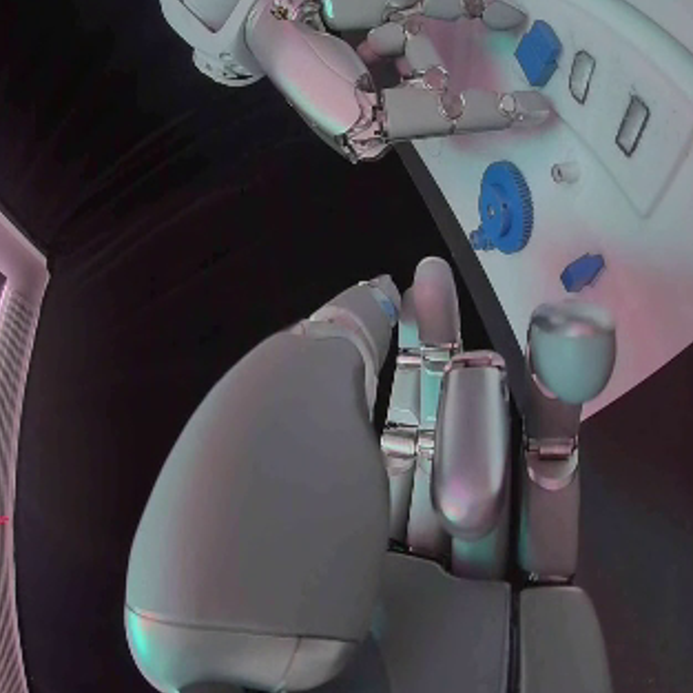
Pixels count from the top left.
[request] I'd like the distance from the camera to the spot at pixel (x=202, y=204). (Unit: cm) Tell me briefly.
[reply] It's about 105.9cm away.
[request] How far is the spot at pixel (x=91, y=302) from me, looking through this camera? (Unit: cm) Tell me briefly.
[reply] Looks like 95.8cm.
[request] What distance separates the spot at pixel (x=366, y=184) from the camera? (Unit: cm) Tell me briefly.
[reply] Roughly 95.7cm from the viewpoint.
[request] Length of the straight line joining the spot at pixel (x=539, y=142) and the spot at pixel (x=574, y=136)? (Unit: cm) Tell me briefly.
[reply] I get 3.5cm.
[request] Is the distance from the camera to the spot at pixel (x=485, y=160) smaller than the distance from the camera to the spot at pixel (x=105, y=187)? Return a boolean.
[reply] true
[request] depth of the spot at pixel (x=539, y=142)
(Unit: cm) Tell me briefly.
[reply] 16.2cm.
